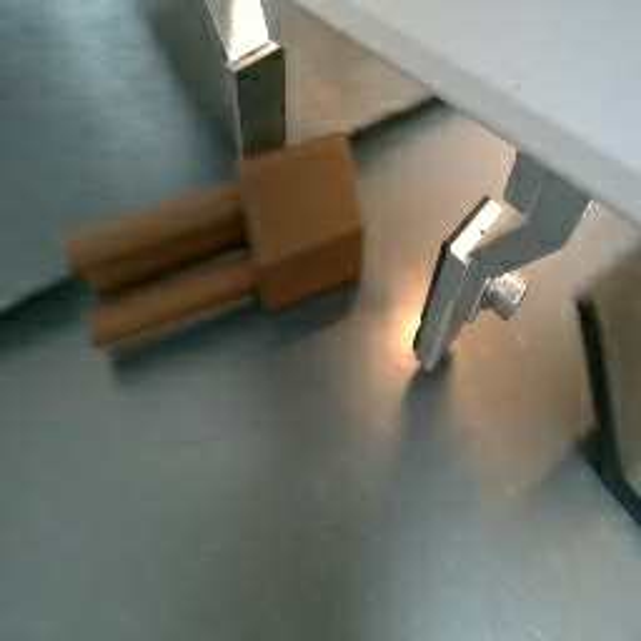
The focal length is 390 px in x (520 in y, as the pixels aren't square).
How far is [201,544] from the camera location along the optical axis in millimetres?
110

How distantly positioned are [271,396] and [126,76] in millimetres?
116

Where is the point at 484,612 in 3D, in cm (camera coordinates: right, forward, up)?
(4.3, 9.8, -5.5)

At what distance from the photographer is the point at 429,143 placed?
0.203m

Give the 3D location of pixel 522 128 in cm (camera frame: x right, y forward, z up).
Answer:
(3.4, 6.3, 2.3)

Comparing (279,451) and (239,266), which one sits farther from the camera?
(239,266)

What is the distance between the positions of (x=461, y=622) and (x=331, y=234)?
3.77 inches

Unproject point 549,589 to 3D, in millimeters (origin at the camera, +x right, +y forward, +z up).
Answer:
(61, 100, -52)

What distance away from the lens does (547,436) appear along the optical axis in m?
0.121

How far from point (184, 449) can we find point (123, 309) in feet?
0.143

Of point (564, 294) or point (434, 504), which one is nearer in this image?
point (434, 504)

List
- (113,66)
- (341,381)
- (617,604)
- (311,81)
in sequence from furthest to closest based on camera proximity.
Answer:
(311,81) > (113,66) > (341,381) > (617,604)

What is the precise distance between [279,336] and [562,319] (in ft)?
0.343

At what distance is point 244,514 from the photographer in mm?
113

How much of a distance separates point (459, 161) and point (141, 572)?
0.186 metres

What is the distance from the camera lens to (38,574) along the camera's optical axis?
0.108m

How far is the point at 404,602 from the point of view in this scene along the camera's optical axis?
0.100 meters

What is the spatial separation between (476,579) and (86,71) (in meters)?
0.190

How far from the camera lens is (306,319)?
0.488 ft

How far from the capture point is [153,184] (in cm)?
16.2

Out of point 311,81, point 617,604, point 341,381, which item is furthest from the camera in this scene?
point 311,81

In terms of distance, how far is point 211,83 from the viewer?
0.170 metres

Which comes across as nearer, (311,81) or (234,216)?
(234,216)
